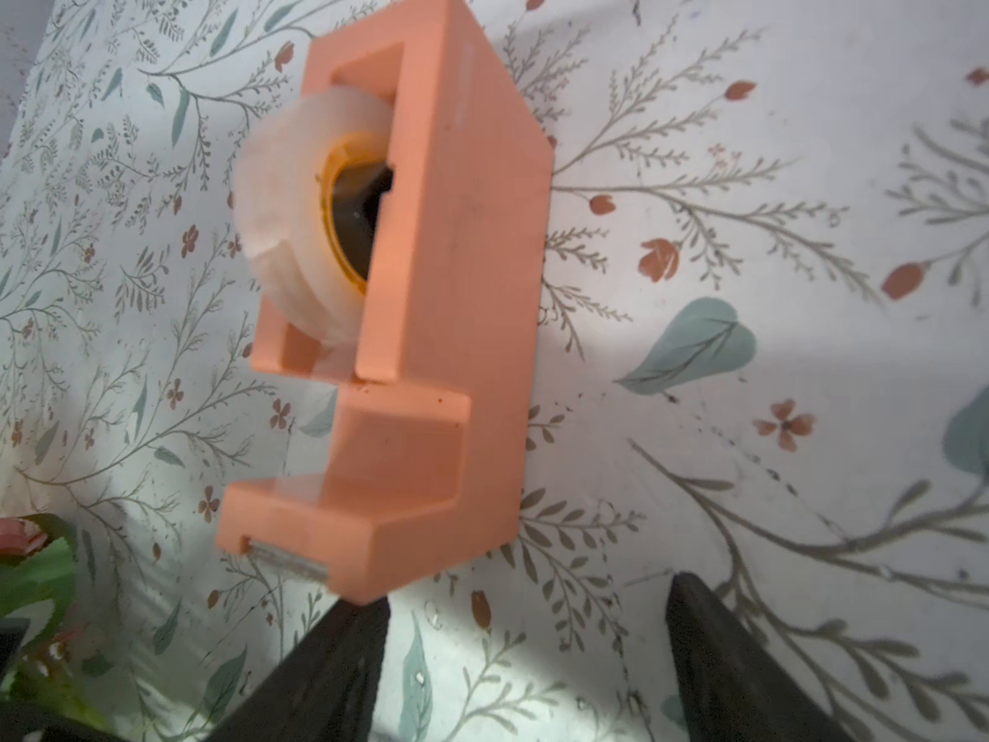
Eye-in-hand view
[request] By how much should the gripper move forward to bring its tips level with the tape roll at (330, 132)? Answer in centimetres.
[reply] roughly 2.5 cm
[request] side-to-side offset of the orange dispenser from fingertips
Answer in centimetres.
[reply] 2.5 cm left
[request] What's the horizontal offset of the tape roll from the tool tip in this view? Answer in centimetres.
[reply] 3.9 cm left
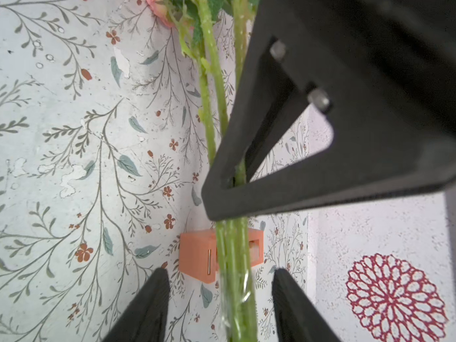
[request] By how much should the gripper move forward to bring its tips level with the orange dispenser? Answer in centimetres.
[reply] roughly 13.0 cm
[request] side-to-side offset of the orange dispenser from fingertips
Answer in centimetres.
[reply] 3.0 cm left
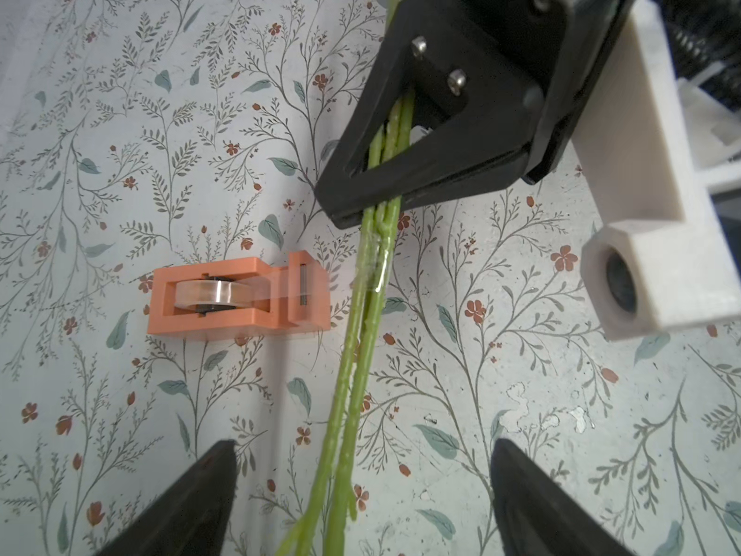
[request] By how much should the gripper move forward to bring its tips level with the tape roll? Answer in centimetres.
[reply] roughly 10.9 cm
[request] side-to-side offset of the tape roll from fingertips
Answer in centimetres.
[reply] 10.8 cm left
